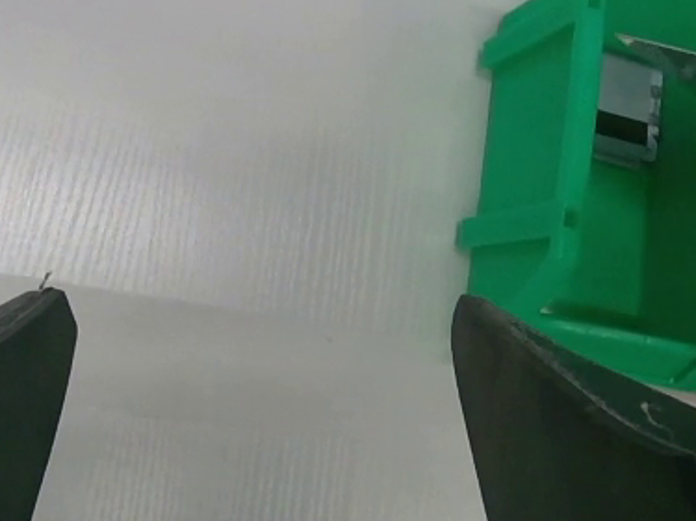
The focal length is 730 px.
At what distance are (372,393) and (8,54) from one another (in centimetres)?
21.2

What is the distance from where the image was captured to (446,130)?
35.2 cm

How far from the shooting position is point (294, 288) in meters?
0.318

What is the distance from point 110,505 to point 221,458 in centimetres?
4.7

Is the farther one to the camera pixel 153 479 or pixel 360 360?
pixel 360 360

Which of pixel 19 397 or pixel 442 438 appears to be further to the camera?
pixel 442 438

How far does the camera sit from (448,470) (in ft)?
1.117

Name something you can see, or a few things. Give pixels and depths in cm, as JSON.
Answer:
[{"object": "green bin", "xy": [537, 152], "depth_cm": 31.0}]

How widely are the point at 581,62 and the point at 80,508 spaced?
0.262 metres

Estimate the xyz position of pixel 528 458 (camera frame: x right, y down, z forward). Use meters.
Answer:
(0.025, 0.027, 0.105)

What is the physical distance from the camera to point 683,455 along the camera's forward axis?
0.072 m

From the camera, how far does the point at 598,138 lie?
14.68 inches

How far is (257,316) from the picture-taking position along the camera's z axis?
31.2 cm

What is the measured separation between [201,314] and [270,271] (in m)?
0.035

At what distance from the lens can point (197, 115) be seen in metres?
0.307

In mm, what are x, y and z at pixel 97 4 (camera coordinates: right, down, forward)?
(-106, -109, 294)

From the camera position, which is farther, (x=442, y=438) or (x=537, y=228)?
(x=442, y=438)

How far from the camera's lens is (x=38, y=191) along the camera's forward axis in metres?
0.281
